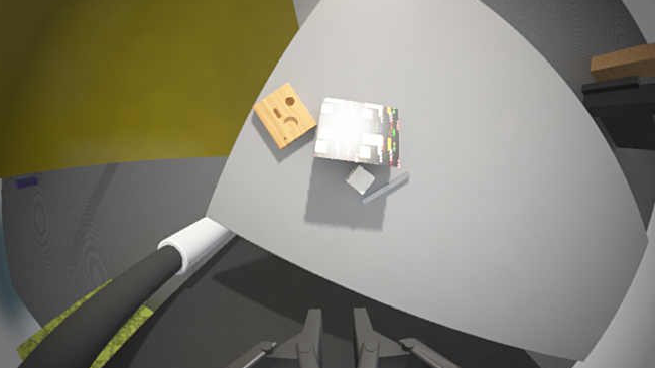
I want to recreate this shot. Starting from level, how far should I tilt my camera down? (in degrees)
84°
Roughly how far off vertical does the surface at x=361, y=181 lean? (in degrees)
90°
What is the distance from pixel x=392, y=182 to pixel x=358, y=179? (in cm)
7.8 cm
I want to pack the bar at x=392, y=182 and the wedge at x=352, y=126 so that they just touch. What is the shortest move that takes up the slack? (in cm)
2.6 cm
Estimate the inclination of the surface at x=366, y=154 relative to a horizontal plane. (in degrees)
28°
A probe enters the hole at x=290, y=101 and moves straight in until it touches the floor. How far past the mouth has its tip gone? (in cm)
1.3 cm
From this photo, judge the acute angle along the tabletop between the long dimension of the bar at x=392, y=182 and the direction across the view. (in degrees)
32°
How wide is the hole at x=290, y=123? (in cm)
2.8 cm
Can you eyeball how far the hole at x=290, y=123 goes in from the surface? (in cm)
0.5 cm
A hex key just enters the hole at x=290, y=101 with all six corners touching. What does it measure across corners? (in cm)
1.9 cm
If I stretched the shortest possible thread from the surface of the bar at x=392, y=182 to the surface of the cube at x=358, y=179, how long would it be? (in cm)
1.4 cm
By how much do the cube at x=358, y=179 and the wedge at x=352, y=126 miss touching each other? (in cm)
0.6 cm
